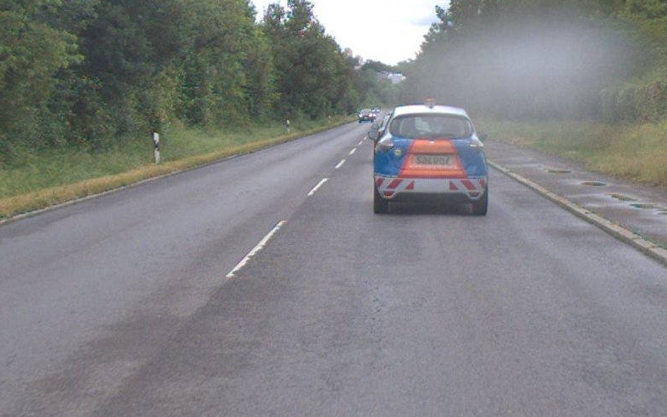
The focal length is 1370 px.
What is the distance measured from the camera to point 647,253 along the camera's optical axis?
1482cm

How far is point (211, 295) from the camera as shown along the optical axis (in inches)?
452

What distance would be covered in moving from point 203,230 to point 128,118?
30980 millimetres

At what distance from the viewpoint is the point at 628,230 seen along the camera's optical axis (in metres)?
17.0

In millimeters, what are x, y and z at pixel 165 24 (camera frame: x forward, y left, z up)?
(45128, 5524, 5772)

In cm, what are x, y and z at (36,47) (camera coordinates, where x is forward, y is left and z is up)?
(3220, 691, 359)

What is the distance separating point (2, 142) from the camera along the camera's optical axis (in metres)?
34.3

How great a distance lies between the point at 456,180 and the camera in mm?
19081

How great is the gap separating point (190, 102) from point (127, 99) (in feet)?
45.0

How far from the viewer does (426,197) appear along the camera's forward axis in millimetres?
19172

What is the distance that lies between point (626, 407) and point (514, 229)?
35.4 ft

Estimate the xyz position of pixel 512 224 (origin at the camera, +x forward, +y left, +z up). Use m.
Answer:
(18.59, -2.45, -0.20)

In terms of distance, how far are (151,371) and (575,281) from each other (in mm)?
5429

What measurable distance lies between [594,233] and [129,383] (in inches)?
402

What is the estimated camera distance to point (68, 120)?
4335 centimetres

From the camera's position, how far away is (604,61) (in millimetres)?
67079

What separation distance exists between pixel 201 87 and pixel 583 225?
159 feet

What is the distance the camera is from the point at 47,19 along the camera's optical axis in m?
38.1
